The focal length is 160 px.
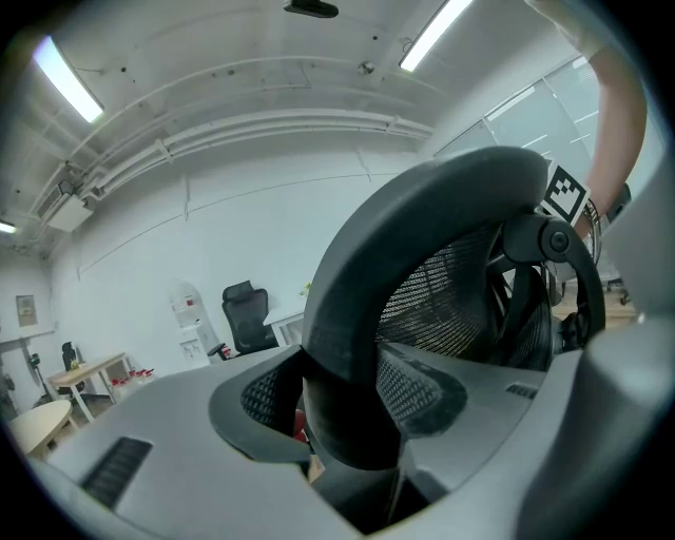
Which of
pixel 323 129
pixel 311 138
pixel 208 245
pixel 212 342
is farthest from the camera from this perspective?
pixel 311 138

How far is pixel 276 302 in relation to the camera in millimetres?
1817

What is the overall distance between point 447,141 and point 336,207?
2.611 meters

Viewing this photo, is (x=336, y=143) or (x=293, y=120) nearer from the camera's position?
(x=293, y=120)

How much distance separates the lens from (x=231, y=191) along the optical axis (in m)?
1.801

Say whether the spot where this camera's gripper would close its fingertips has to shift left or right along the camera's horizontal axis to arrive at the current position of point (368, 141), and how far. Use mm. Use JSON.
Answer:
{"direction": "right", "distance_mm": 596}

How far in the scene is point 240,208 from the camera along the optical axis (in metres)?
1.817

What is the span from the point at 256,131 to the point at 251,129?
9.7cm

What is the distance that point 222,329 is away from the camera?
160.3 cm

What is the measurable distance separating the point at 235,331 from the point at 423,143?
464.7 centimetres

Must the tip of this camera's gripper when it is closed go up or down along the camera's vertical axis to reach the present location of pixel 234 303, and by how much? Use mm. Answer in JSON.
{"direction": "down", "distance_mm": 356}

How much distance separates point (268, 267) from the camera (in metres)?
1.839

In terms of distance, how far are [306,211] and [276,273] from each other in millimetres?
906

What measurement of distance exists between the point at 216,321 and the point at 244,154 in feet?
7.699

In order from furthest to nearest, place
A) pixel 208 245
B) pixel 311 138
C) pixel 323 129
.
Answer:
pixel 311 138
pixel 323 129
pixel 208 245

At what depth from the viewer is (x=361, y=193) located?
7.701 feet

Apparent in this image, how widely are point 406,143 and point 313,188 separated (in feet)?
8.614

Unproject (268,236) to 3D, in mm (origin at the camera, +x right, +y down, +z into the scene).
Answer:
(-850, -376, 1880)

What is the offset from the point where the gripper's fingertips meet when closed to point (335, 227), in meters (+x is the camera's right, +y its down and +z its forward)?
(-0.023, -0.599, 2.041)

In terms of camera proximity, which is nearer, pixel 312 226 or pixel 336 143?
pixel 312 226

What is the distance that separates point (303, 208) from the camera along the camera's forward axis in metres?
2.053

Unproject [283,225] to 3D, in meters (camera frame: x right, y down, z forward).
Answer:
(-0.685, -0.535, 1.949)

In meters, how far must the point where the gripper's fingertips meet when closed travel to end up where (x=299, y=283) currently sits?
1.876

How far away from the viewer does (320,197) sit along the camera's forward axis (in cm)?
214.1

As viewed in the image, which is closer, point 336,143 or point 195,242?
point 195,242

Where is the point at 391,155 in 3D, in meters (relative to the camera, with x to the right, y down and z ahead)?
(1.079, -2.202, 2.697)

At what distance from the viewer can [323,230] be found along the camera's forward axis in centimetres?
209.2
